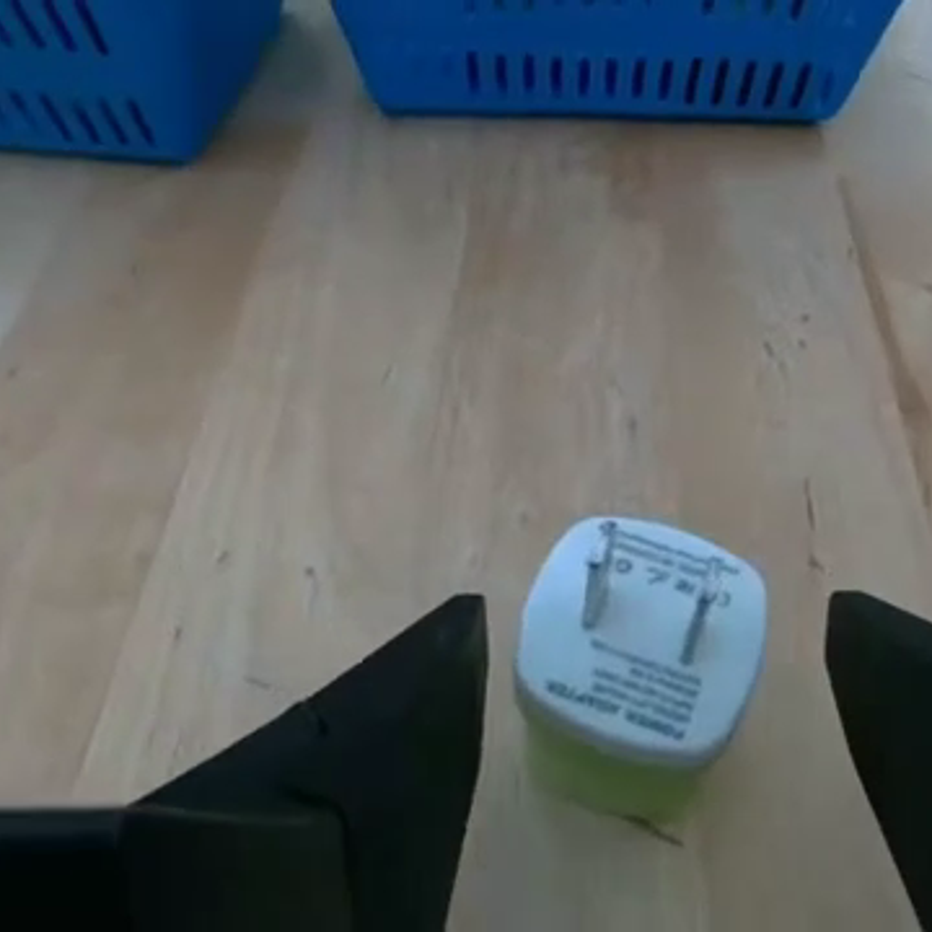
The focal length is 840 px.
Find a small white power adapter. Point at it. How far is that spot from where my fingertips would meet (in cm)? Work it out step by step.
Where the fingertips would meet: at (654, 621), depth ~ 11.0 cm
Small white power adapter: at (640, 643), depth ~ 10.2 cm
Ahead = object depth - fingertip depth = 10.2 - 11.0 = -0.8 cm
Right of the fingertips ~ -0.2 cm
Down from the fingertips ~ 0.2 cm
Distance = sqrt(ahead**2 + right**2 + down**2) = sqrt((-0.8)**2 + (-0.2)**2 + 0.2**2) = 0.8 cm
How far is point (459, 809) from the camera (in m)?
0.090
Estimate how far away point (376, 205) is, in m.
0.203
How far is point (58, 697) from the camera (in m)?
0.131
